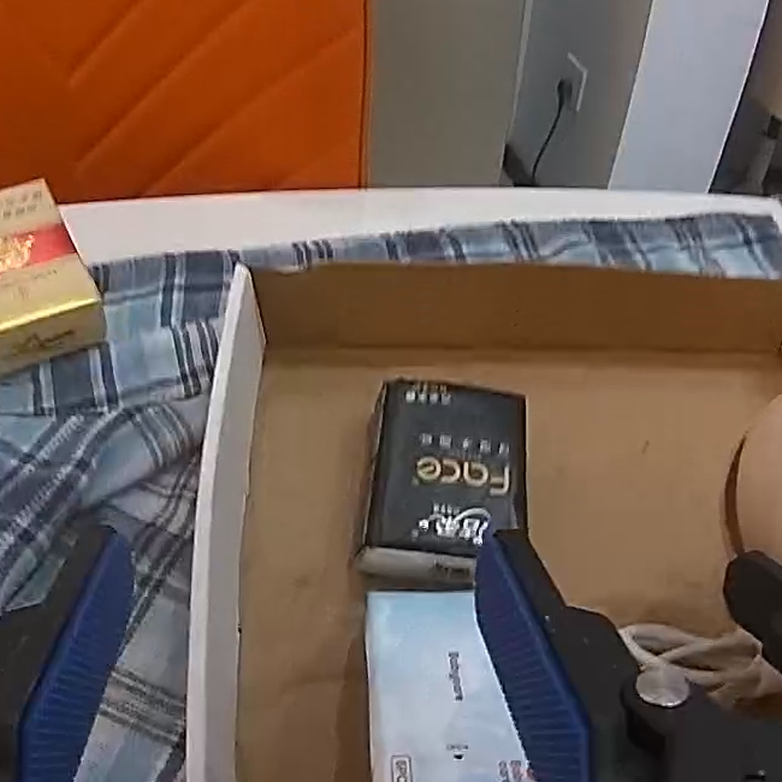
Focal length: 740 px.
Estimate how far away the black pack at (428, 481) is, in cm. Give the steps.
Physical span ≈ 4.7 cm
Edge pixels: (371, 474), (525, 494)
Span in the image = √((525 - 371)² + (494 - 474)²) = 155 px
Depth = focal length · physical span / span in the image = 740 · 4.7 / 155 = 22.4 cm
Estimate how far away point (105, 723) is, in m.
0.186
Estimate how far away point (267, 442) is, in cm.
24.8
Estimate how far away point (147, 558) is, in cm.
22.2
